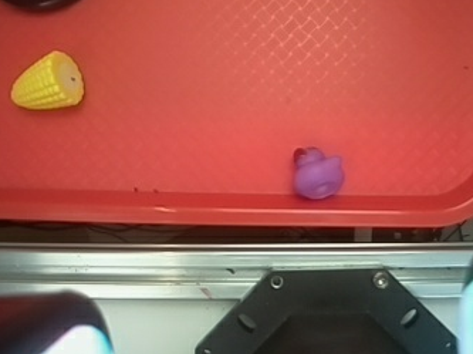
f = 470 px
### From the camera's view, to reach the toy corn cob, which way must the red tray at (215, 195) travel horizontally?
left

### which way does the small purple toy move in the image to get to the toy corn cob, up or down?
up

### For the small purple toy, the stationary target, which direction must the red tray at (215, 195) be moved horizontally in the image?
right

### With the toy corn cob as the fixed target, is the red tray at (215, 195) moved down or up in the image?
up

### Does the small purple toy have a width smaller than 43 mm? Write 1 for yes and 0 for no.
1

